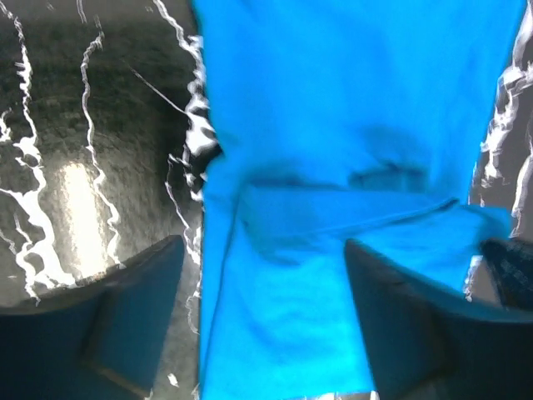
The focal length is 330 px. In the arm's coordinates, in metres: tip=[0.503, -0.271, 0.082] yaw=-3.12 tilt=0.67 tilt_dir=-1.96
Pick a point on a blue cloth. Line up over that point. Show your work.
Blue cloth: at (334, 93)
Spot straight below the gripper: (240, 215)
Gap right in the picture ≈ 0.056 m
Gap up in the picture ≈ 0.071 m
Picture right, in the arm's axes = (cos(yaw), sin(yaw)) = (cos(-3.12), sin(-3.12)) = (-1.000, -0.022)
Picture up, in the arm's axes = (-sin(yaw), cos(yaw)) = (0.022, -1.000)
Move = gap right × picture right + gap up × picture up = 0.056 × (-1.000, -0.022) + 0.071 × (0.022, -1.000) = (-0.054, -0.072) m
Target = tip + move = (0.503, -0.271) + (-0.054, -0.072) = (0.449, -0.343) m
Distance to move = √((-0.054)² + (-0.072)²) = 0.090 m
Lined up before the move (within 0.02 m)? 0.090 ≥ 0.02, so no
